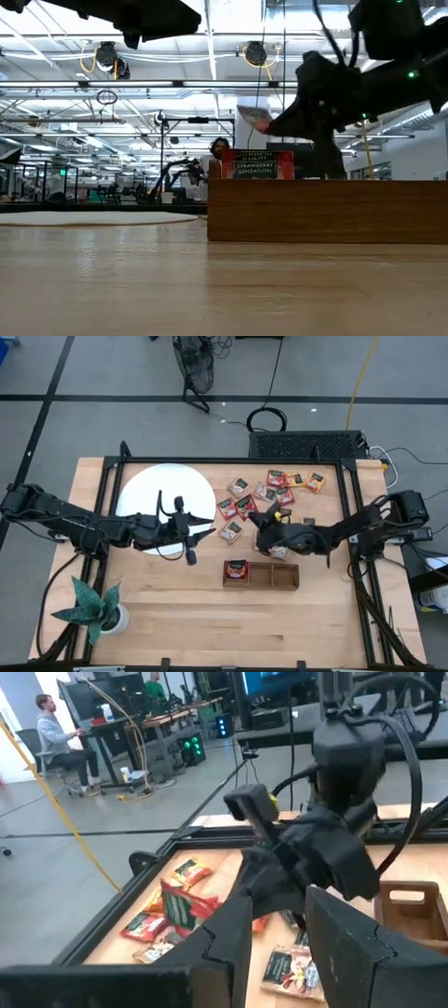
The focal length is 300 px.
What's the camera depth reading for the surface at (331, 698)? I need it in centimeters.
Approx. 34 cm.

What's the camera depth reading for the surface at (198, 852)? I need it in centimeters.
Approx. 69 cm.

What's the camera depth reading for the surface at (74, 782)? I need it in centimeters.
Approx. 514 cm.

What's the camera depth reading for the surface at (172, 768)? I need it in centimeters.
Approx. 481 cm.

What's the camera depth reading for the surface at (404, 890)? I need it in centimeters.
Approx. 36 cm.

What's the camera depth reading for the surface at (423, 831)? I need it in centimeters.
Approx. 52 cm.

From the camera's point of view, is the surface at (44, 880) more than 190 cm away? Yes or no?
Yes.

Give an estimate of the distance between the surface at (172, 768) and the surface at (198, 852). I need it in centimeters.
Approx. 434 cm.

